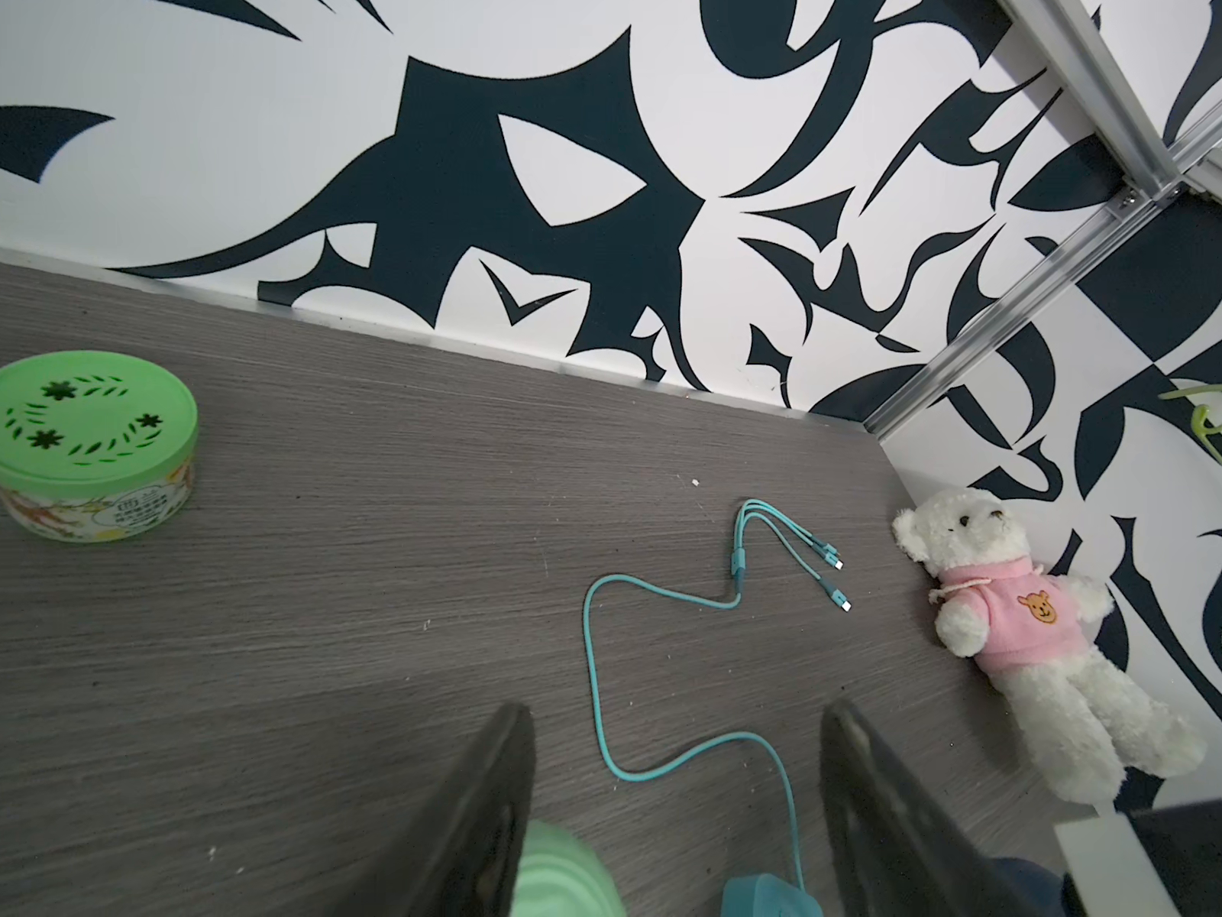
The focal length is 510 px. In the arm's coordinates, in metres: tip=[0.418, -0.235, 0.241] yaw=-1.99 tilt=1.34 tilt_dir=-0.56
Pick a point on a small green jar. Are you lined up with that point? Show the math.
Small green jar: at (76, 425)
Where the gripper would land if lowered straight down: (404, 909)
Error right in the picture: about -0.189 m
Error up in the picture: about 0.124 m
Picture right, in the arm's axes = (cos(yaw), sin(yaw)) = (cos(-1.99), sin(-1.99)) = (-0.407, -0.913)
Picture up, in the arm's axes = (-sin(yaw), cos(yaw)) = (0.913, -0.407)
Move = error right * picture right + error up * picture up = -0.189 * (-0.407, -0.913) + 0.124 * (0.913, -0.407) = (0.190, 0.122) m
Goal = tip + move = (0.418, -0.235) + (0.190, 0.122) = (0.608, -0.113) m
Distance to move = sqrt(0.190^2 + 0.122^2) = 0.226 m
Lined up (within 0.02 m)? 0.226 >= 0.02, so no
